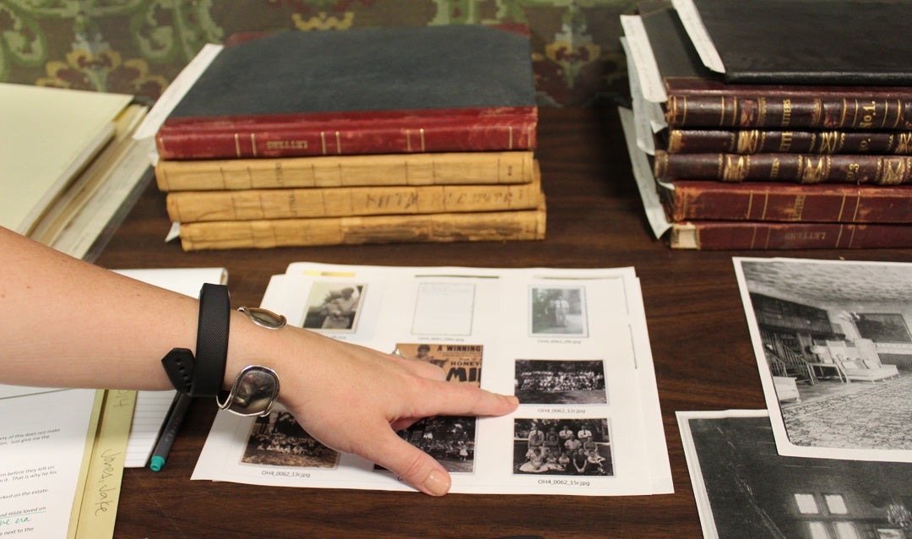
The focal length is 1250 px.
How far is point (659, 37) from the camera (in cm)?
81.8
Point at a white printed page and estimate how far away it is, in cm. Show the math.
Pixel: (491, 351)
Edge pixels: (221, 413), (652, 380)
Size in the image = sqrt((652 - 221)^2 + (413 - 380)^2) = 432 px
Real size: about 24.1 cm
Depth = focal length * real size / size in the image = 1250 * 24.1 / 432 = 69.7 cm
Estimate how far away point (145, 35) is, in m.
0.95
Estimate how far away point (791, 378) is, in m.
0.68
